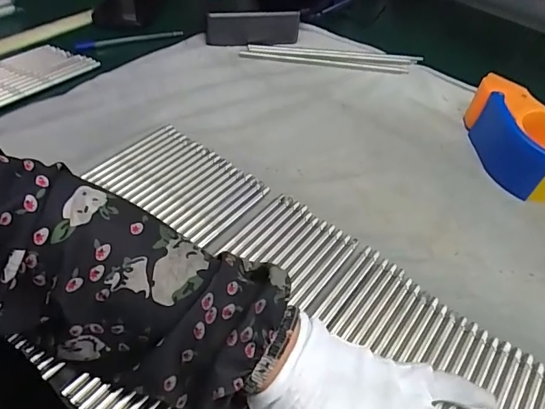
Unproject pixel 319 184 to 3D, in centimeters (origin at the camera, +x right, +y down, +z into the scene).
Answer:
(4.6, -2.1, 42.0)

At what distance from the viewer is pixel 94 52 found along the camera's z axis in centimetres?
56.2

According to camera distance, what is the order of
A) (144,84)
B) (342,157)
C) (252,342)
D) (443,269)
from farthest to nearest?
1. (144,84)
2. (342,157)
3. (443,269)
4. (252,342)

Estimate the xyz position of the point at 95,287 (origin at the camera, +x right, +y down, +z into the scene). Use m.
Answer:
(-0.095, 0.044, 0.235)

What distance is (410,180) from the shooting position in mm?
440

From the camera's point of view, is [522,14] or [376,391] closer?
[376,391]

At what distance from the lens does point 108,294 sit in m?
0.235

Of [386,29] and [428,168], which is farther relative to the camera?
[386,29]

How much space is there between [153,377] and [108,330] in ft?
0.123

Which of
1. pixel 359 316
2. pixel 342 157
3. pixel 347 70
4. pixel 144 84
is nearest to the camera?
pixel 359 316

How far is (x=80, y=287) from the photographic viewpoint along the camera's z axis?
0.768 ft

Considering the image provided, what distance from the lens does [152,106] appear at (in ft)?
1.621

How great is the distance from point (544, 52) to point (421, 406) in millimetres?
715

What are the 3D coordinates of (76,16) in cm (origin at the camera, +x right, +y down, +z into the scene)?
(-29.7, -28.4, 63.3)

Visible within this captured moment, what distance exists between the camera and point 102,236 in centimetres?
23.7

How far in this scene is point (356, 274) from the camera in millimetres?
350

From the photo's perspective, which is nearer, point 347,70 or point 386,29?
point 347,70

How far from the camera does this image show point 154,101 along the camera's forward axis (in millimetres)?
500

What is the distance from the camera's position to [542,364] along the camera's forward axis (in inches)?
12.32

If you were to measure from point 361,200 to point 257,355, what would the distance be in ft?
0.698

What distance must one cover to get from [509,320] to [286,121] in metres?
0.289

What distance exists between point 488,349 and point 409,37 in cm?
59.2

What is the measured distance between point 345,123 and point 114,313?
0.334 meters
